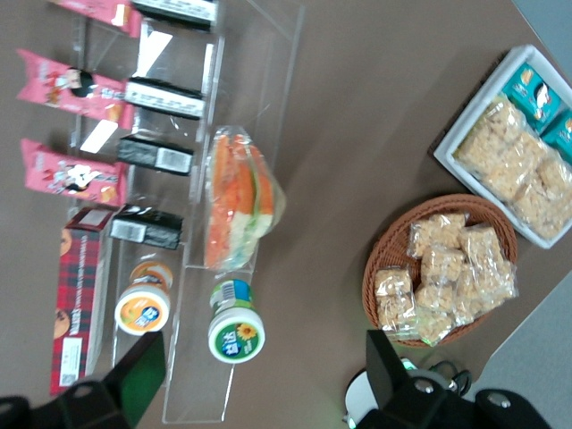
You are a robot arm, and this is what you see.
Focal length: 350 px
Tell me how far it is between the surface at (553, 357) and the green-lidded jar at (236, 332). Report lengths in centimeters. 87.7 cm.
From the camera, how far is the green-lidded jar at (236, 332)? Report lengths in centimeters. 33.3 cm.
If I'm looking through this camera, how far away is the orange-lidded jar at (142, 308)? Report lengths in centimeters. 37.0 cm.
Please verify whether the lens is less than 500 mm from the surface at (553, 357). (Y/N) N.
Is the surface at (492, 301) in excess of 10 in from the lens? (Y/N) Y.
